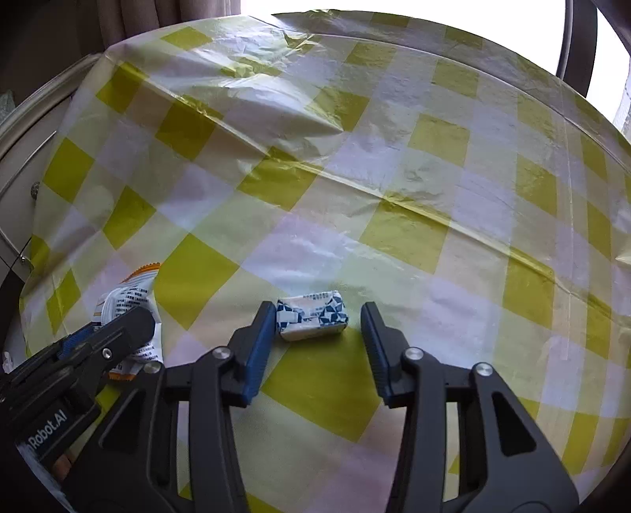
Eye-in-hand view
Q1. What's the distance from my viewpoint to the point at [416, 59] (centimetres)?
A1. Depth: 22.0 cm.

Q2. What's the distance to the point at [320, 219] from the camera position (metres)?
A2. The depth is 0.172 m.

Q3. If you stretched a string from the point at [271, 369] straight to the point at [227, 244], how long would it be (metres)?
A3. 0.090 m

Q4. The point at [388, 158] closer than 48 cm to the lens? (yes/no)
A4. Yes.

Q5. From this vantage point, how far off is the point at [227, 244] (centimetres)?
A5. Around 16.1 cm.

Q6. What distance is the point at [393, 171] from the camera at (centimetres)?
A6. The camera is 18.9 cm from the point at [393, 171].

